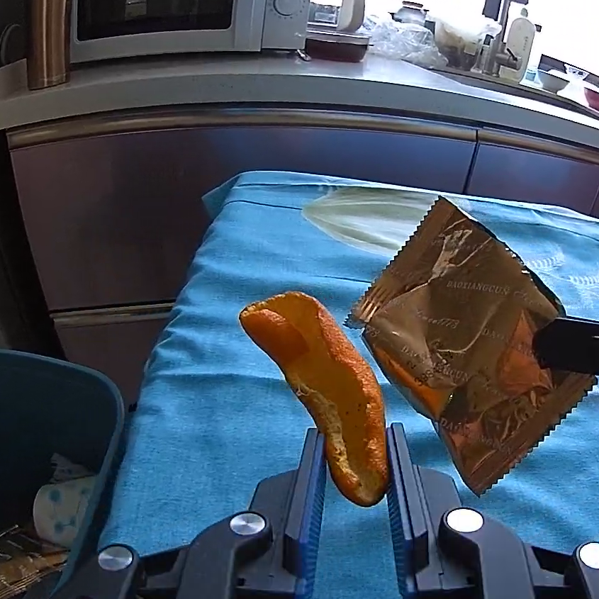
(1) To find the metal tumbler in a copy of this photo rotated 180 degrees, should you look on the left or right?
Solution: right
(2) If I crop a thin strip at a time from the right side, which of the brown foil snack wrapper or the orange peel stays in the picture longer?
Solution: the orange peel
(3) If I crop a thin strip at a time from the right side, which of the metal tumbler or the orange peel stays in the picture longer?
Solution: the metal tumbler
(4) For someone standing in front of the camera and facing it, is the brown foil snack wrapper to their left or right?
Solution: left
(5) Turn the image a quarter turn anticlockwise: which of the metal tumbler or the brown foil snack wrapper is then nearer the left-hand edge?
Solution: the metal tumbler
